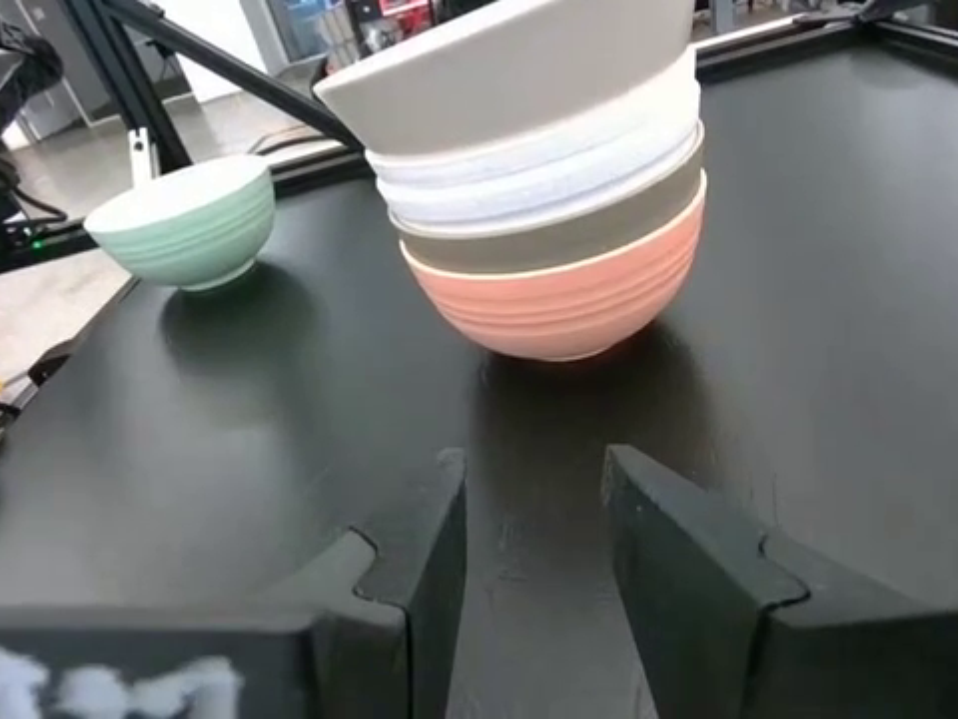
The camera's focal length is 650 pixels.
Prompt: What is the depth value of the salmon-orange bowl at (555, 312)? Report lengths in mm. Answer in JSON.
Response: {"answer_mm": 272}

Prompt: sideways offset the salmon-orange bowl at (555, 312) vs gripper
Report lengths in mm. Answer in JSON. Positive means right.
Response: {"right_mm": 25}

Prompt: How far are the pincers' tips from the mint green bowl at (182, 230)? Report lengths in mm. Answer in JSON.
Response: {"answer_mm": 437}

